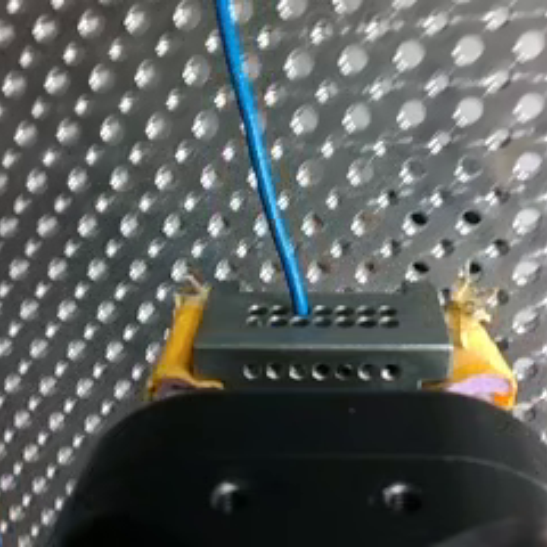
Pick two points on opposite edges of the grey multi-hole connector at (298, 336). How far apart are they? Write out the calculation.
Real size: about 4.5 cm
Edges: (197, 336), (447, 336)
Apparent size = 447 - 197 = 250 px
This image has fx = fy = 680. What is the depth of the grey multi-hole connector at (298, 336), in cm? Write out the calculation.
Distance from the camera = focal length * real size / apparent size = 680 * 4.5 / 250 = 12.2 cm
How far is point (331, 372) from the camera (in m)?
0.123
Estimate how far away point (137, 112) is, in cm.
26.6
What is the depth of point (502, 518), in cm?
7.0
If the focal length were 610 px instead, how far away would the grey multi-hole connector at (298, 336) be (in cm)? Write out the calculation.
Distance from the camera = focal length * real size / apparent size = 610 * 4.5 / 250 = 11.0 cm
